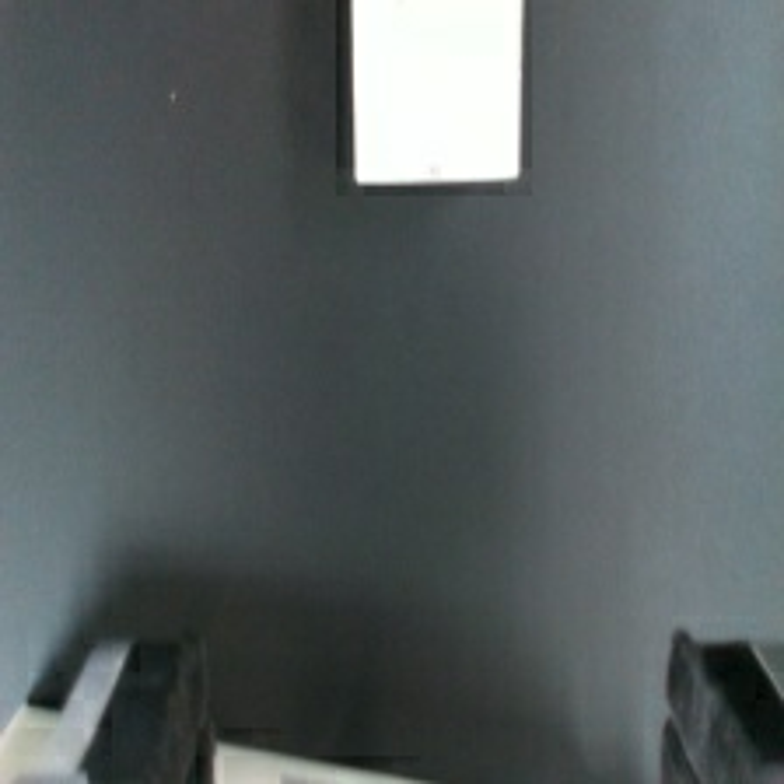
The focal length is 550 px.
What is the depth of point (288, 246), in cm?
13.3
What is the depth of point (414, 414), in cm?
13.8
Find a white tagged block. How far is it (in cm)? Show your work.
Position in the image: (435, 85)
Edges: (355, 92), (519, 92)
Apparent size = 519 - 355 = 164 px
Actual size: about 3.0 cm
Depth = focal length * actual size / apparent size = 550 * 3.0 / 164 = 10.1 cm
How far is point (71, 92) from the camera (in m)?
0.13
